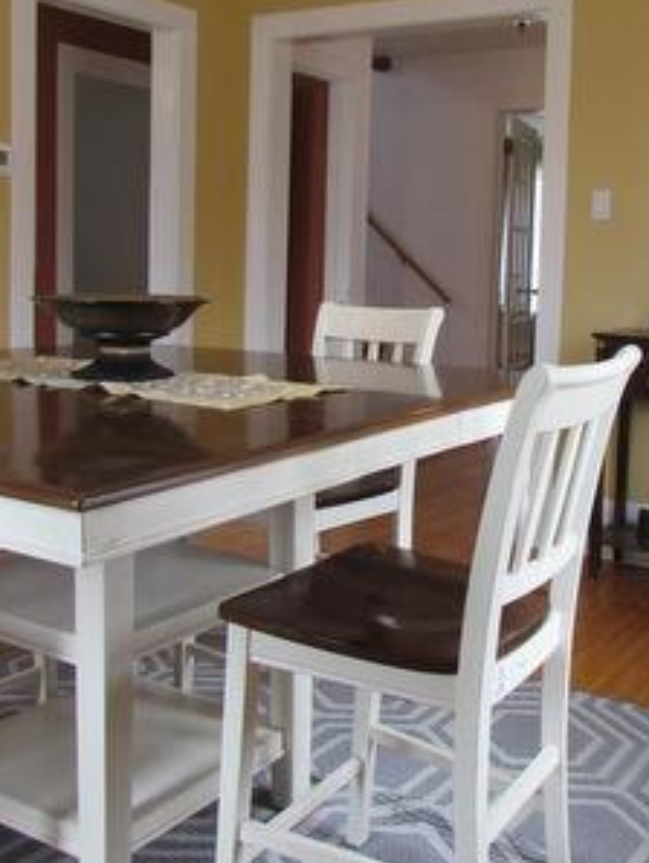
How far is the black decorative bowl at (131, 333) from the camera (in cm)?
185.2
